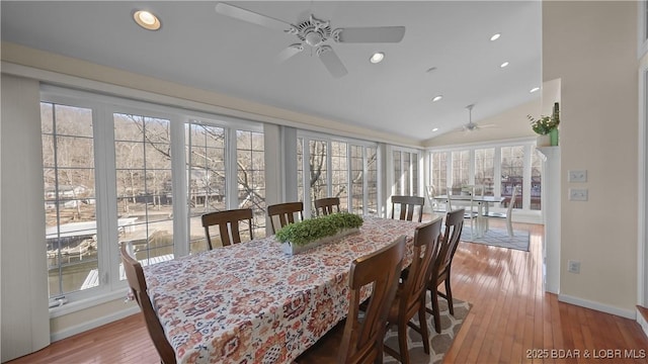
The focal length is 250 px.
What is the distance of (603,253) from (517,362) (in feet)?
4.98

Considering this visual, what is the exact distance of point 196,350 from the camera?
2.59 feet

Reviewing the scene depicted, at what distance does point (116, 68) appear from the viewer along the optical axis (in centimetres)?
217

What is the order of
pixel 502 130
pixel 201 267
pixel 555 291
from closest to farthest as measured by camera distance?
pixel 201 267
pixel 555 291
pixel 502 130

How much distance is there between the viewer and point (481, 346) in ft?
6.23

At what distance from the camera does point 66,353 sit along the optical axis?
1878mm

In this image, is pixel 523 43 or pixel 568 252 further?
pixel 523 43

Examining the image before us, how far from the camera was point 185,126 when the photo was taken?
2762 mm

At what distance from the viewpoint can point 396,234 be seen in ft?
7.25

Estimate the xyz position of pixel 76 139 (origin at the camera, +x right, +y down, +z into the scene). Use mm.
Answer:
(-2168, -377, 2156)

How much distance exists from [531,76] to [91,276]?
690 centimetres

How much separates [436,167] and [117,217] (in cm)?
778

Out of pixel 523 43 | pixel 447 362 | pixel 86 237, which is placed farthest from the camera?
pixel 523 43

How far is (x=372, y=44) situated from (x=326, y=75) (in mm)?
635

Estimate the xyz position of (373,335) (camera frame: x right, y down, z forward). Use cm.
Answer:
(25, 78, 125)

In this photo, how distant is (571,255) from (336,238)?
2436mm

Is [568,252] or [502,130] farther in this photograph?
[502,130]

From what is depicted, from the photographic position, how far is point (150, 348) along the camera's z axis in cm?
196

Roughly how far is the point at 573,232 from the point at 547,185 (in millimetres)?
576

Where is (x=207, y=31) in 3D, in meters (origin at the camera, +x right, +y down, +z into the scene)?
(-0.97, -1.25, 2.04)

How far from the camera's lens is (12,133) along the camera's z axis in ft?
5.83

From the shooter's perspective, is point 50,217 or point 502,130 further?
point 502,130

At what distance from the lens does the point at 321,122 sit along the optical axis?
13.6ft
